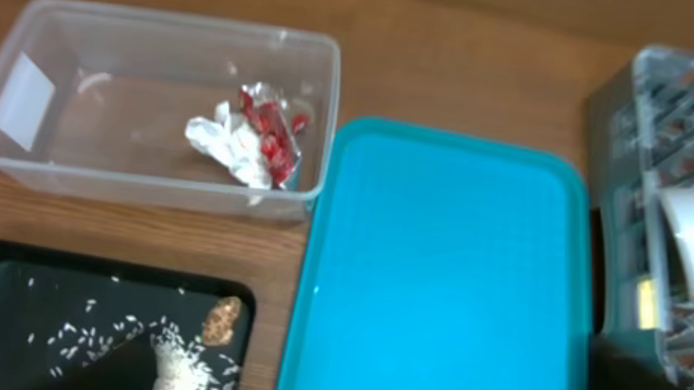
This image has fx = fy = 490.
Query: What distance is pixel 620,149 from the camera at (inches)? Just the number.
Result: 20.6
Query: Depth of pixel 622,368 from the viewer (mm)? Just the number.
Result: 78
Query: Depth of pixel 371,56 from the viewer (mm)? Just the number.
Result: 626
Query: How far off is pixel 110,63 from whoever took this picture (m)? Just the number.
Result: 0.565
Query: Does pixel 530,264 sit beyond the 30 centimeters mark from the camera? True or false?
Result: True.
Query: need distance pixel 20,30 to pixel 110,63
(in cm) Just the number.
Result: 9.7
